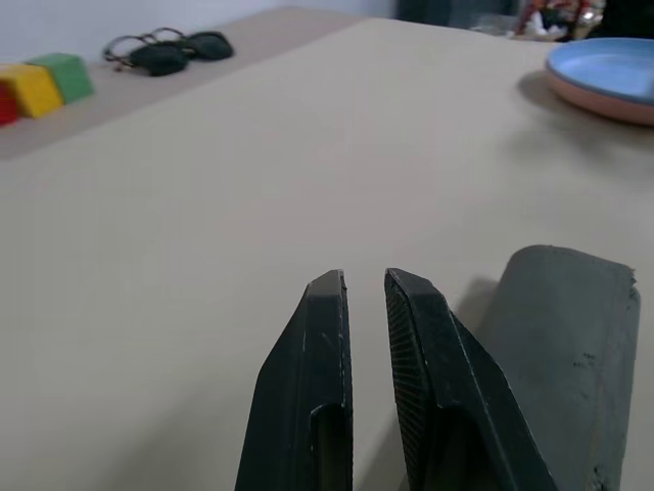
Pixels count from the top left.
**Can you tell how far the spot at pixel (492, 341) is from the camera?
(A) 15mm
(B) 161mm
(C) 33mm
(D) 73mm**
(B)

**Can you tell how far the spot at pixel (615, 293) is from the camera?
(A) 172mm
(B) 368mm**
(A)

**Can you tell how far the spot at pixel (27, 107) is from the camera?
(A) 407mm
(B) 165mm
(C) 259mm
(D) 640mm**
(A)

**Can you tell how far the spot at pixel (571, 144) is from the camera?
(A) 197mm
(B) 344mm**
(B)

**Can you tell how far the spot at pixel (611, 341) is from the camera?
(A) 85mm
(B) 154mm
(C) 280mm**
(B)

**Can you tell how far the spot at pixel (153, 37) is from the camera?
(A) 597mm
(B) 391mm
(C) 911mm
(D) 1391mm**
(A)

